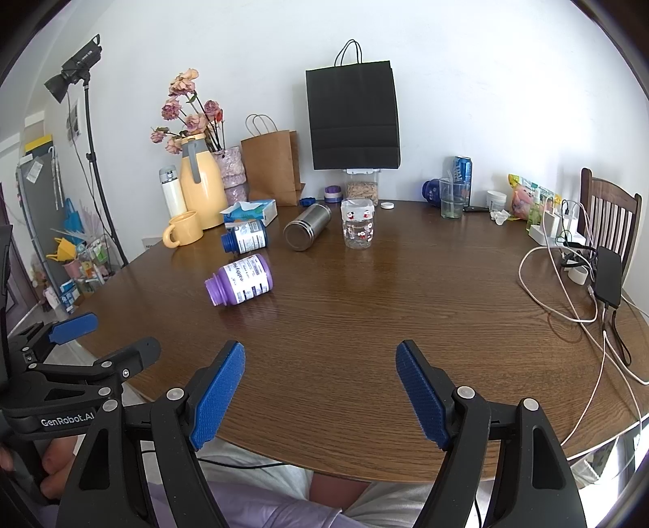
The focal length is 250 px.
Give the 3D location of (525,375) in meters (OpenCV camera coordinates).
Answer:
(0.241, 0.118, 0.203)

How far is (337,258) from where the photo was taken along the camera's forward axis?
18.81 inches

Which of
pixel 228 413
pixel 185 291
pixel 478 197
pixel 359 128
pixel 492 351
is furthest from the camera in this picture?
pixel 478 197

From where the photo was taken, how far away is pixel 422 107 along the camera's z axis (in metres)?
0.596

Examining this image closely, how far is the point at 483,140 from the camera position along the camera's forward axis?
0.585 meters

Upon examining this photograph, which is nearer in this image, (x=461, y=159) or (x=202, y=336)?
(x=202, y=336)

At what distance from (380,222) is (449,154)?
360 millimetres

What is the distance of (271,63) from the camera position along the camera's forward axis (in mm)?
614

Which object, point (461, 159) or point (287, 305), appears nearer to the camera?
point (287, 305)

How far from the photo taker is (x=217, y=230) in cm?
70.4

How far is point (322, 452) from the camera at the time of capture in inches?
7.24

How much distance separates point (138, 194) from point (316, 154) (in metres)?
1.140

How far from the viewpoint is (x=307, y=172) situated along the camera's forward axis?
2.701 feet

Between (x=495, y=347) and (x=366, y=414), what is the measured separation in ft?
0.608

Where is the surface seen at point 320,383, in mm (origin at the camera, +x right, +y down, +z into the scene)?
(-1, 116, 252)

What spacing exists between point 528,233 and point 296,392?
69.7 centimetres

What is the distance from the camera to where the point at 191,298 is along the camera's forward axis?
413 mm

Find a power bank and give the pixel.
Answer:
[607,276]
